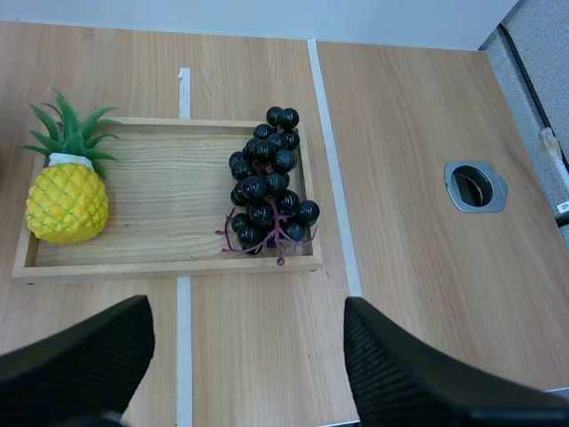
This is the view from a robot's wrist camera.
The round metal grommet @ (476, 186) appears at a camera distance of 42.1cm.
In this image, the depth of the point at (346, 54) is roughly 46.3cm.
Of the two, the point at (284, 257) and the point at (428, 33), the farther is the point at (428, 33).
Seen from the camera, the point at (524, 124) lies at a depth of 45.9cm.
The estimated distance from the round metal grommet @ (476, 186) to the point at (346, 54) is 24.0cm.
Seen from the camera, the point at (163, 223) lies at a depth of 33.1cm.
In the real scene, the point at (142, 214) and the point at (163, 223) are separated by 2.2cm, point to point.
